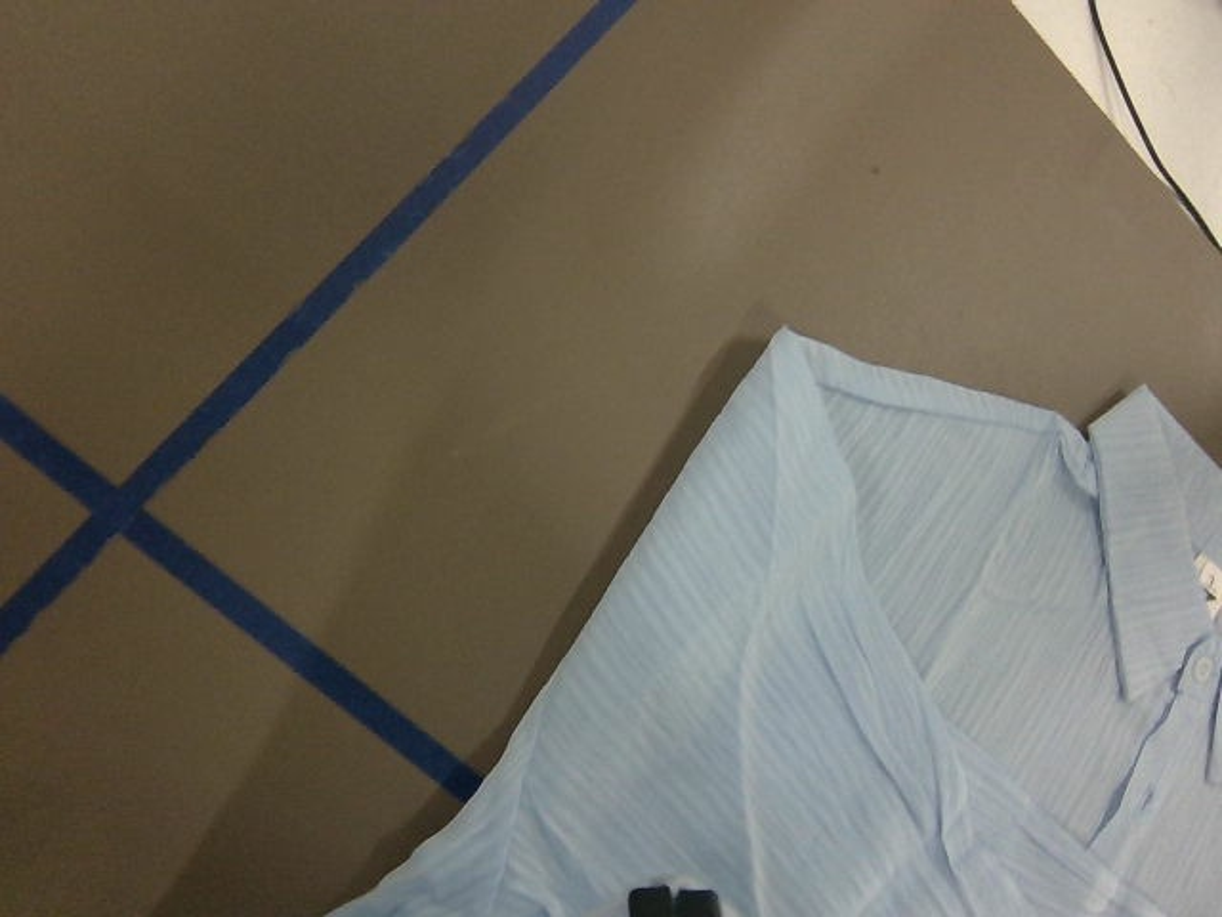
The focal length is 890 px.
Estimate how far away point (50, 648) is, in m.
0.258
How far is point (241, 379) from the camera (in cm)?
28.0
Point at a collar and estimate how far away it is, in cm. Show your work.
Location: (1159, 616)
Endpoints: (1133, 391), (1168, 678)
Span in pixels = √((1168 − 1133)² + (678 − 391)²) = 289 px
Actual span ≈ 13.1 cm
Depth = focal length × actual span / span in pixels = 890 × 13.1 / 289 = 40.3 cm
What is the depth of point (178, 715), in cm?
26.8
